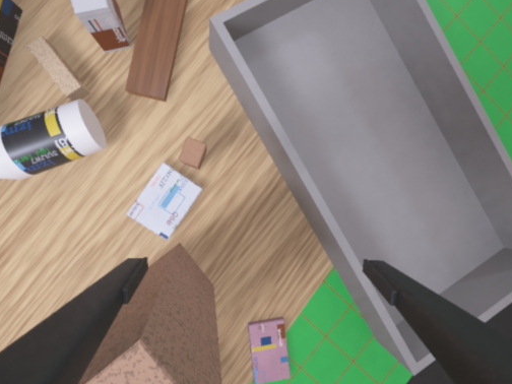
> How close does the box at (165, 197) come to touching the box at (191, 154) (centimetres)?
0.9 cm.
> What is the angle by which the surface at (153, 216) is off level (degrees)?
0°.
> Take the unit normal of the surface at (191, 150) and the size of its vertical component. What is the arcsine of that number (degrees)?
90°.
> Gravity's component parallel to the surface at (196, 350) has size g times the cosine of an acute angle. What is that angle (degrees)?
0°.
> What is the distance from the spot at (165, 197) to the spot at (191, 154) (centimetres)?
6.6 cm.
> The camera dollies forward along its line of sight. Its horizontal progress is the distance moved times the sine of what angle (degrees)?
10°.
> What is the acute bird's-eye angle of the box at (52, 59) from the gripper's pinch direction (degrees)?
51°.
